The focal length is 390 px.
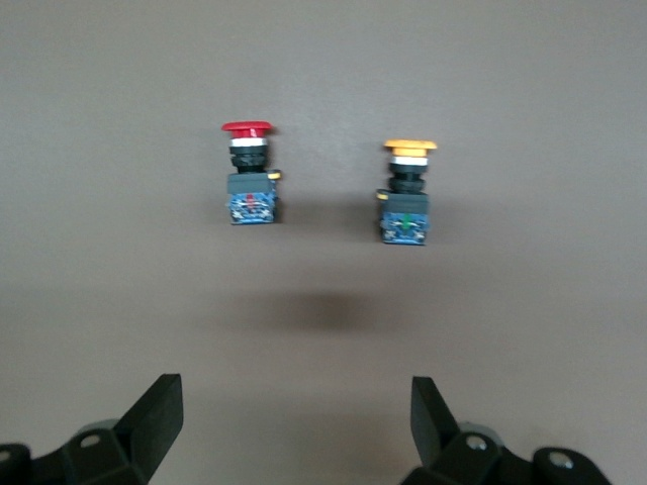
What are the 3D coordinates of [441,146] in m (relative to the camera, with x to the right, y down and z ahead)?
(0.093, -0.079, 0.314)

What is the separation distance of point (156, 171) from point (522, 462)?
31.8 cm

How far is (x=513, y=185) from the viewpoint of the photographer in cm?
31.8

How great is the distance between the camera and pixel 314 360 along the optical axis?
1.155ft

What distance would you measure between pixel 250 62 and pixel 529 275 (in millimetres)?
289

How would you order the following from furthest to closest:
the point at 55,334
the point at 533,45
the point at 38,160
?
the point at 55,334 > the point at 38,160 > the point at 533,45

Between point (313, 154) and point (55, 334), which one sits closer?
point (313, 154)

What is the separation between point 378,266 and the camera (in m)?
0.334

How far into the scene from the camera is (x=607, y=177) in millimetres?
314

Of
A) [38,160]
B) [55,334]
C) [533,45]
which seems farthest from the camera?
[55,334]

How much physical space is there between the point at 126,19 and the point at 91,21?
0.094ft

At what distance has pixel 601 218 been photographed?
0.320 metres

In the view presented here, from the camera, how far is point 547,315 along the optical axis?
0.337 m

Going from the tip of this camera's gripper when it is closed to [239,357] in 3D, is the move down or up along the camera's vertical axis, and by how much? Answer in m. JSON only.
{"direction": "down", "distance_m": 0.043}

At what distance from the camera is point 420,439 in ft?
0.436

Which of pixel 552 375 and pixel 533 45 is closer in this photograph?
pixel 533 45

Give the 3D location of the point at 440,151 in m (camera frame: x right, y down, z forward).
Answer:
(0.092, -0.075, 0.315)

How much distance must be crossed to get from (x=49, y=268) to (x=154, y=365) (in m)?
0.127

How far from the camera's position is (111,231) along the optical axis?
0.336 meters

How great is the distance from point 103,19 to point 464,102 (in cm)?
29.2

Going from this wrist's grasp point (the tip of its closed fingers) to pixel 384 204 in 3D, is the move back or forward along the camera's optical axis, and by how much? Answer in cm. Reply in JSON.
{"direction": "forward", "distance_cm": 14.1}

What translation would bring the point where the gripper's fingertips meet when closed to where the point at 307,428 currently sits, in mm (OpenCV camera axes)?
(-6, 114, 201)

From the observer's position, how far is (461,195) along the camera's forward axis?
32.1 centimetres

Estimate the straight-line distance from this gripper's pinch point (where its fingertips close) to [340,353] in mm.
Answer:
191

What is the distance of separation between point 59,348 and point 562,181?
0.465m

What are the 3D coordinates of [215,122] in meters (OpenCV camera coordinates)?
(-0.090, -0.099, 0.317)
